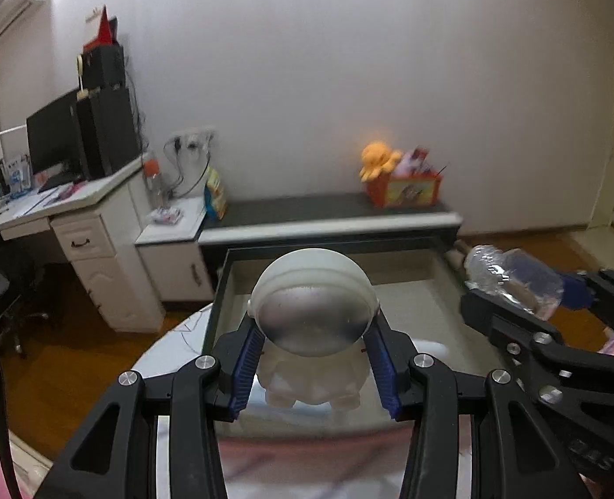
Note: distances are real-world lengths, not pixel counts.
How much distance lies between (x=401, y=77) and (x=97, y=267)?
158.3 centimetres

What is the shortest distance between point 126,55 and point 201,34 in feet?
1.314

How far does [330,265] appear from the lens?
91 mm

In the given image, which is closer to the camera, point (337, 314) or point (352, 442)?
point (337, 314)

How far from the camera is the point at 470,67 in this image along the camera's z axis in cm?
98.7

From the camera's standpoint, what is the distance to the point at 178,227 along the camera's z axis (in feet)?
3.426

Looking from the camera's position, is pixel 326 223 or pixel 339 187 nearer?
pixel 326 223

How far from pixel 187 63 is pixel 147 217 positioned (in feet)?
2.401

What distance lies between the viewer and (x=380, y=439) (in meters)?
0.178

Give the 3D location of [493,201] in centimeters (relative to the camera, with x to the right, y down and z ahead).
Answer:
(123.6, -30.7, 146.2)

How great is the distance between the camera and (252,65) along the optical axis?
963mm

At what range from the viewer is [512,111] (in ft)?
3.659

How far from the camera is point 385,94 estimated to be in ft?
3.555

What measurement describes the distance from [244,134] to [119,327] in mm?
1116

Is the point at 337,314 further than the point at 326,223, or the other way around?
the point at 326,223

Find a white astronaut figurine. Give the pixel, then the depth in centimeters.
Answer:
(313, 324), 8.7 centimeters

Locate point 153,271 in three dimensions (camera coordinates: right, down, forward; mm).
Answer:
(-686, 102, 1065)

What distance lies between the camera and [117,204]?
854 mm
